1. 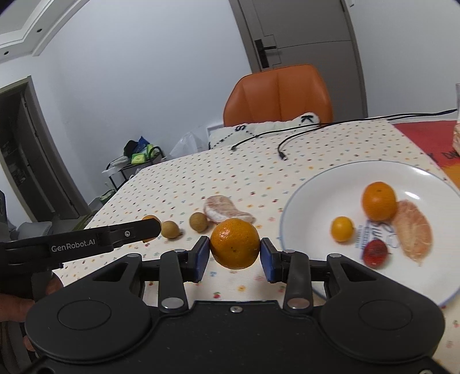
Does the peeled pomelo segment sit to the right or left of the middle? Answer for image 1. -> Right
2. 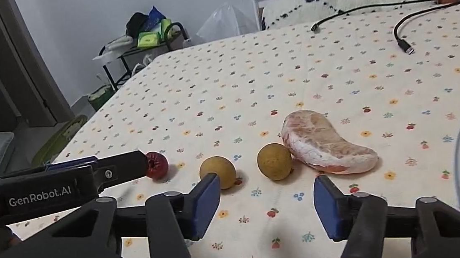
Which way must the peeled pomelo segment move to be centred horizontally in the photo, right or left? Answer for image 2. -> Left
